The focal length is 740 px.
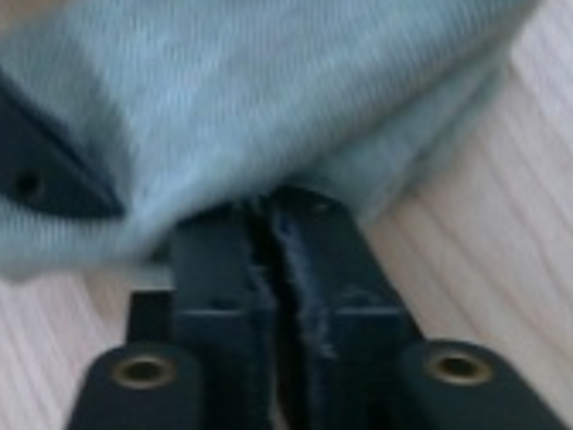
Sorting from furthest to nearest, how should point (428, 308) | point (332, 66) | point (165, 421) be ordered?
point (428, 308), point (332, 66), point (165, 421)

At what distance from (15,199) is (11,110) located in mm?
11

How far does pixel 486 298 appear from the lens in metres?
0.110

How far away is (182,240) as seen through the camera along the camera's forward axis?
0.251 ft

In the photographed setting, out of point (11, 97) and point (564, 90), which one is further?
point (564, 90)

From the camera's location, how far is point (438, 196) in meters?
0.115

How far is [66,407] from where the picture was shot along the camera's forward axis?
11.3 centimetres

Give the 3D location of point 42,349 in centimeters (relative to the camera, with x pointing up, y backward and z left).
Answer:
(-2.2, -11.6, 3.9)

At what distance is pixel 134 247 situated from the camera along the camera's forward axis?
8.2 centimetres

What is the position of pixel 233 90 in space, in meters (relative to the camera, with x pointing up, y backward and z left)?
(0.014, -0.080, 0.006)

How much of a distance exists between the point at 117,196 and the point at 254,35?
23 mm

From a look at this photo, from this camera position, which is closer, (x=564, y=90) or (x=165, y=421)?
(x=165, y=421)

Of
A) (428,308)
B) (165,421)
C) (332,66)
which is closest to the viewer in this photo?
(165,421)

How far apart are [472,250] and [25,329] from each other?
0.070m

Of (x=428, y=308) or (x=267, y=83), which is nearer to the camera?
(x=267, y=83)

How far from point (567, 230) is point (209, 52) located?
2.34 inches

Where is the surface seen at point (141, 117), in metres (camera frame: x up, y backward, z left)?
(0.011, -0.084, 0.017)

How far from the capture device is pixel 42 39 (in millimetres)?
94

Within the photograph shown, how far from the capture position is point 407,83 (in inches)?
3.06

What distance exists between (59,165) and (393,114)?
0.037 metres

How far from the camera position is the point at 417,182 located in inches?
4.52

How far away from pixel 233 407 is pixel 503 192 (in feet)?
0.211

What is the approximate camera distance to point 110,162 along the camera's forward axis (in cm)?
8.4
